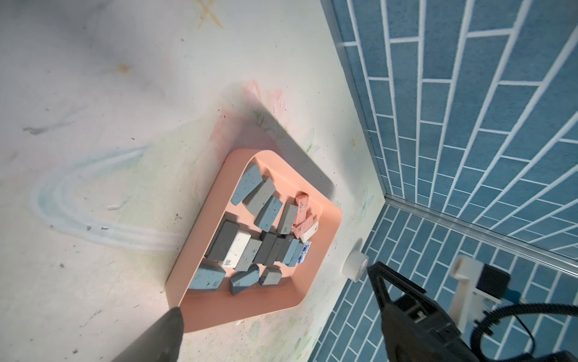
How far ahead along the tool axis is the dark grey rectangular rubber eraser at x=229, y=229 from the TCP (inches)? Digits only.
5.0

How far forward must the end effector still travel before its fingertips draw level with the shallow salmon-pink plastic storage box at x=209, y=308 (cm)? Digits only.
9.4

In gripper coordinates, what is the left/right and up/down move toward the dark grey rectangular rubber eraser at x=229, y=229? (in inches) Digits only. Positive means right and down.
(-2.4, 2.0)

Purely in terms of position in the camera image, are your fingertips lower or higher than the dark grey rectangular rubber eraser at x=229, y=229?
lower

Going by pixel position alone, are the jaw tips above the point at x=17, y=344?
yes

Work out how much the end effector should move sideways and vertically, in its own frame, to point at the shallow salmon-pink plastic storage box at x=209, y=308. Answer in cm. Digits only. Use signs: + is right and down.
(-8.5, 13.2)

